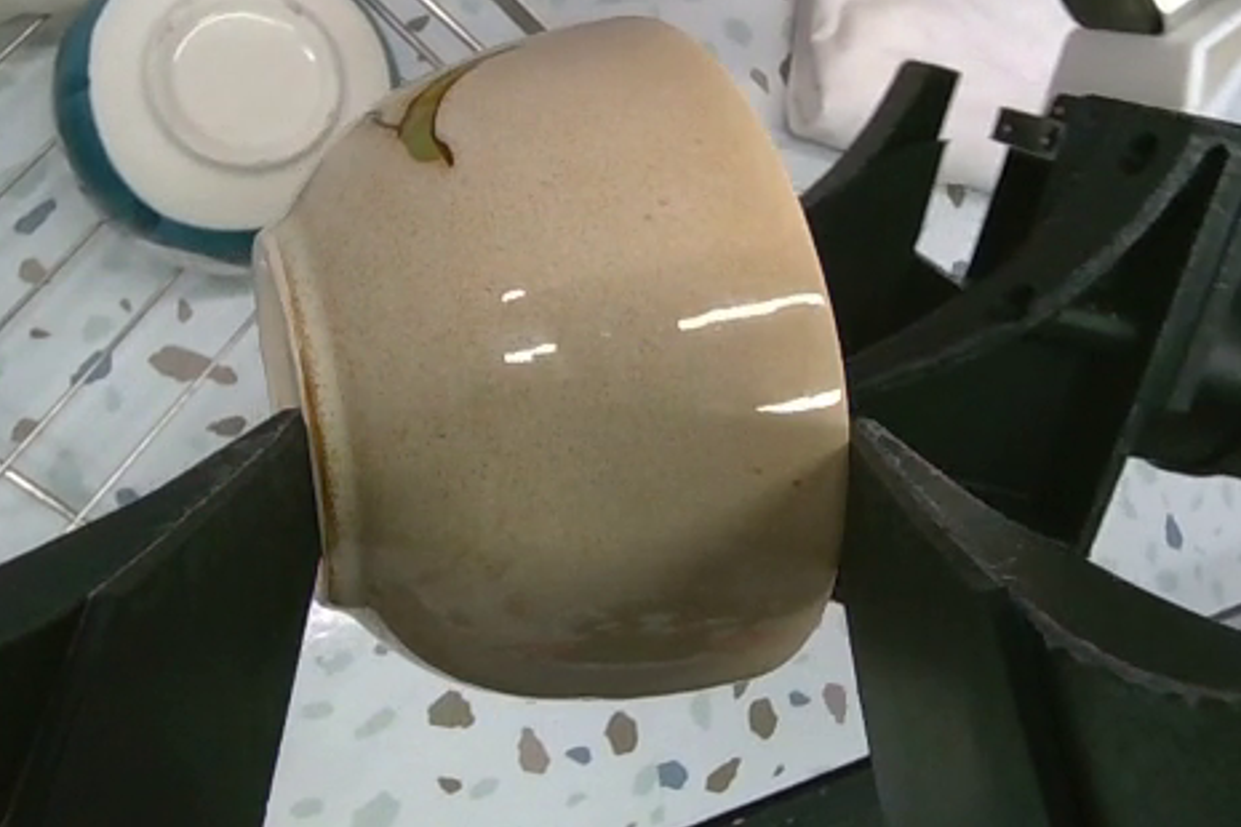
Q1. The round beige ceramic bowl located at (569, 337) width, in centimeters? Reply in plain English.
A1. The round beige ceramic bowl located at (569, 337) has a width of 6.9 centimeters.

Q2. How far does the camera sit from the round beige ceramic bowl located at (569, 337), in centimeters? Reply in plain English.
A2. The z-distance from the camera to the round beige ceramic bowl located at (569, 337) is 13.0 centimeters.

